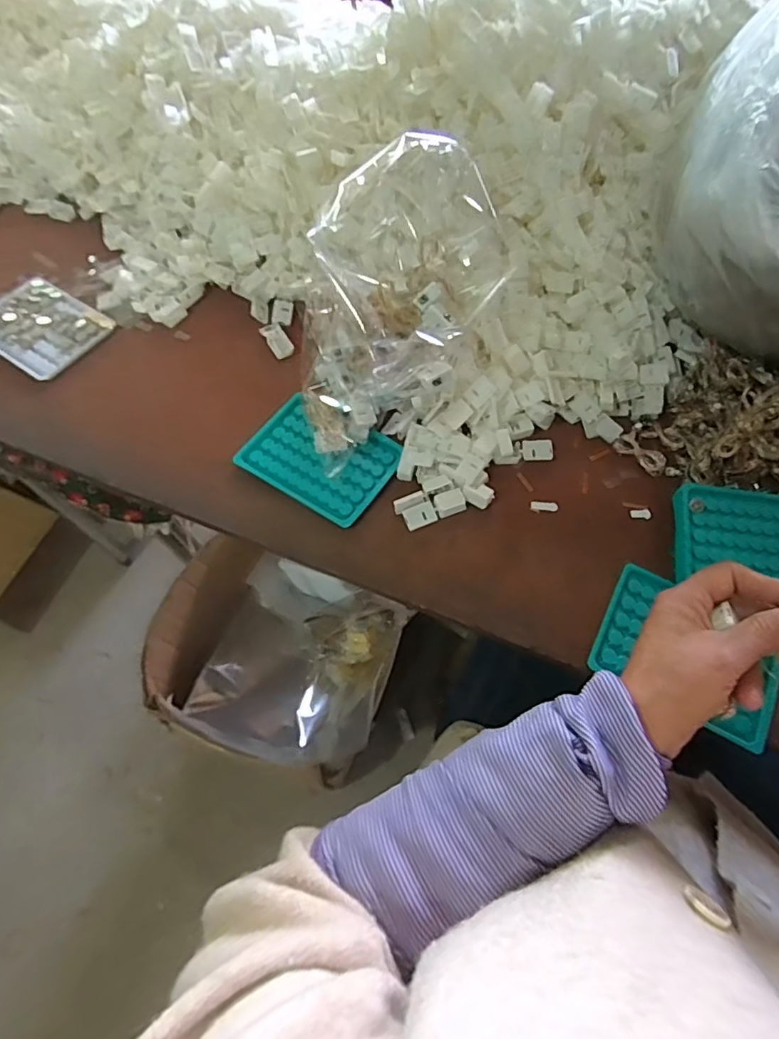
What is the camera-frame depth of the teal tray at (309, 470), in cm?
51.5
